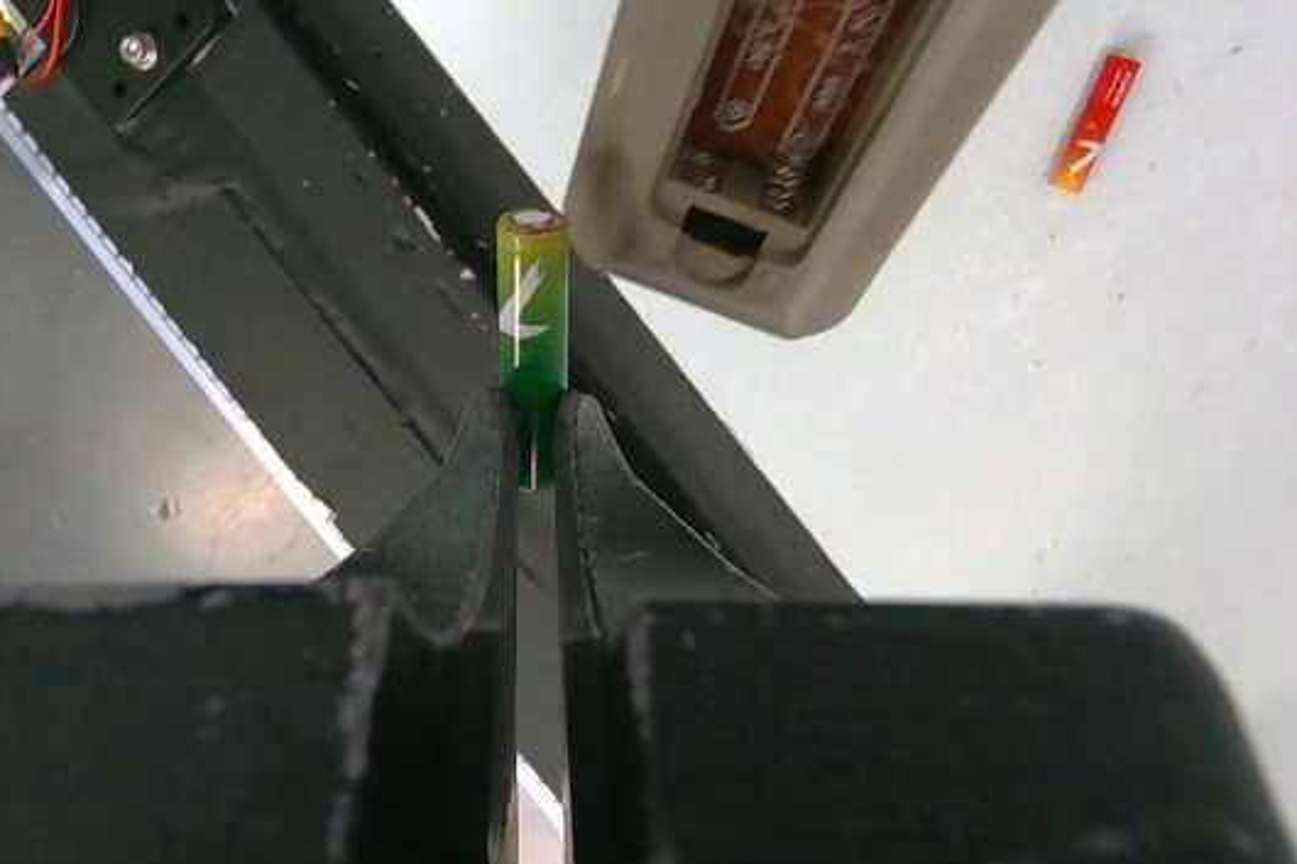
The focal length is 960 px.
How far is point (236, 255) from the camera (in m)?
0.390
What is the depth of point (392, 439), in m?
0.392
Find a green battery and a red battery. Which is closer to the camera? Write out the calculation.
Green battery: at (529, 238), depth ≈ 13.6 cm
Red battery: at (1117, 74), depth ≈ 29.0 cm
Comparison: 13.6 < 29.0
Closer: green battery
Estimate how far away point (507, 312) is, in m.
0.141
